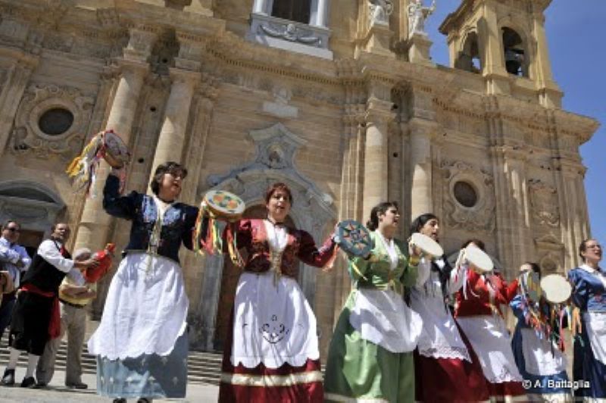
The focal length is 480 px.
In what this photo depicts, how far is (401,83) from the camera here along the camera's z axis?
46.7ft

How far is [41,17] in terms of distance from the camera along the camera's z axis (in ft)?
41.0

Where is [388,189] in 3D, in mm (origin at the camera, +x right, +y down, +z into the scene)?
(2347, -323, 13305)

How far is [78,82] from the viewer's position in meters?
12.4

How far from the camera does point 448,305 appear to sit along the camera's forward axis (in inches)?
188

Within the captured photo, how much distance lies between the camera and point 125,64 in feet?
39.7

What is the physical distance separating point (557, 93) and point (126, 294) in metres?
16.9

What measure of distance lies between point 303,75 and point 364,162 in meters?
3.10

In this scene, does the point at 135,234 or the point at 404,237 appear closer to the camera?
the point at 135,234

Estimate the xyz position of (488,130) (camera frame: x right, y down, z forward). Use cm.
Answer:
(581, -222, 1516)

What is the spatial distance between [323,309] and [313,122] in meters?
5.18

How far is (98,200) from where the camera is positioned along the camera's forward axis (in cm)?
1082

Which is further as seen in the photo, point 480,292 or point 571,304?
point 571,304

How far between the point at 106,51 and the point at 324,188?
688 centimetres

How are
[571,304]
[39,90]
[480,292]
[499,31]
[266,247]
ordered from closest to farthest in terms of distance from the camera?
[266,247]
[480,292]
[571,304]
[39,90]
[499,31]

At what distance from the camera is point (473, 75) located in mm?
16141

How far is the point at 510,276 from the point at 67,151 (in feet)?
39.5

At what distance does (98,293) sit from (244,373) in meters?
8.16

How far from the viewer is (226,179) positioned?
12.1 meters

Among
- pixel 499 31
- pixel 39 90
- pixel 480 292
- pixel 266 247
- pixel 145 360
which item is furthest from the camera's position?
pixel 499 31

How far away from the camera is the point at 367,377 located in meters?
3.63

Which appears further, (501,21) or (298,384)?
(501,21)

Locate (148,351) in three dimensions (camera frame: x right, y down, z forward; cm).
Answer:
(-103, 100, 324)
